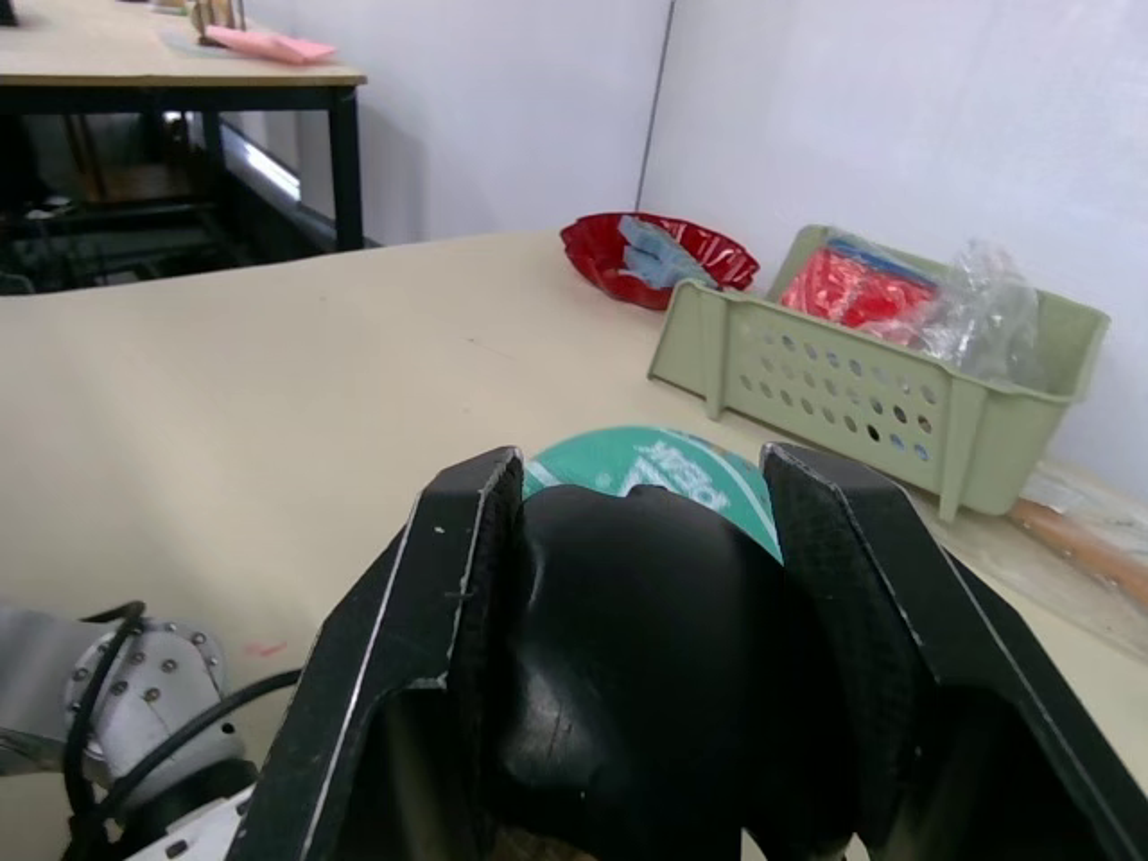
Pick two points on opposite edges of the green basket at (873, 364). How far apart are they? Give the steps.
Real size: about 28.9 cm
Edges: (673, 298), (1057, 426)
Apparent size = sqrt((1057 - 673)^2 + (426 - 298)^2) = 405 px
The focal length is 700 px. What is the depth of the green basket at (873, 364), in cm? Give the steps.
Distance = focal length * real size / apparent size = 700 * 28.9 / 405 = 50.0 cm
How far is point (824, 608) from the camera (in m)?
0.08
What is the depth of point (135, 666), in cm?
27.4
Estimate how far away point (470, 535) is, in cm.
7.0
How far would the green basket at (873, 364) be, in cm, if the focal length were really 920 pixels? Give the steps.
Distance = focal length * real size / apparent size = 920 * 28.9 / 405 = 65.6 cm
